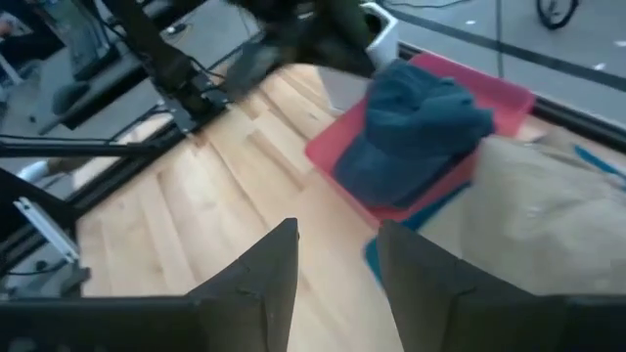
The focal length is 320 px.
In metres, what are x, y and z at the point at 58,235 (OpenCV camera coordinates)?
(-0.497, 0.111, 0.621)

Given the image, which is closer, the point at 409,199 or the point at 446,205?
the point at 446,205

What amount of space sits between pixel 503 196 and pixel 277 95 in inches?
20.48

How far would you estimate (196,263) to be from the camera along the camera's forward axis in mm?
504

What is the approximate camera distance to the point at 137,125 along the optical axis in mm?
823

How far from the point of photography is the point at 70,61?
3.456 ft

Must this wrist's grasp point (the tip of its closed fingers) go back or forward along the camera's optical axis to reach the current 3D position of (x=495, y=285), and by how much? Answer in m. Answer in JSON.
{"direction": "back", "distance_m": 0.046}

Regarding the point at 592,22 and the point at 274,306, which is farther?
the point at 592,22

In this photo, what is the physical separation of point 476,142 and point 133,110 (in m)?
0.89

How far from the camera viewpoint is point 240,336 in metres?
0.04

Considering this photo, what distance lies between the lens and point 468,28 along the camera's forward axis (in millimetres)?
1912

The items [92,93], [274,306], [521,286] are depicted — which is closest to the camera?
[274,306]

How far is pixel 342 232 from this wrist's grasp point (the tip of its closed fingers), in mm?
340

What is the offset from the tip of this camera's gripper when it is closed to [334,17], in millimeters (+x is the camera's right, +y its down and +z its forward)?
(9, -151, 151)

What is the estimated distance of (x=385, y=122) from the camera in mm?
385

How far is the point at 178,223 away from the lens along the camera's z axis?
22.44 inches

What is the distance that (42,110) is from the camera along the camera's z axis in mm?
936

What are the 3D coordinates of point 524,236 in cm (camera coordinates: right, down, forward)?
(16.4, 4.4, 24.1)

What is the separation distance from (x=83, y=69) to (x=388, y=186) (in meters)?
1.01

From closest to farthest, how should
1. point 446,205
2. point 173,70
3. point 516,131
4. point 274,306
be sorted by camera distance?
point 274,306, point 446,205, point 516,131, point 173,70

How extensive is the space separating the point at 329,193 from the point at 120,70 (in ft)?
2.66

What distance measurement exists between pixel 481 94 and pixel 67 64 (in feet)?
4.16

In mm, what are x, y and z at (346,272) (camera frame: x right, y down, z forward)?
(47, 120, 408)

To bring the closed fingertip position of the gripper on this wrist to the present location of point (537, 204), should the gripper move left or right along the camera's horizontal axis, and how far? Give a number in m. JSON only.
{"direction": "right", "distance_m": 0.163}

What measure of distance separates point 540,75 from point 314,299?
1717 mm

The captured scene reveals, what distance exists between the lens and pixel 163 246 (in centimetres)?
55.0

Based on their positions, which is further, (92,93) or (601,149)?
(92,93)
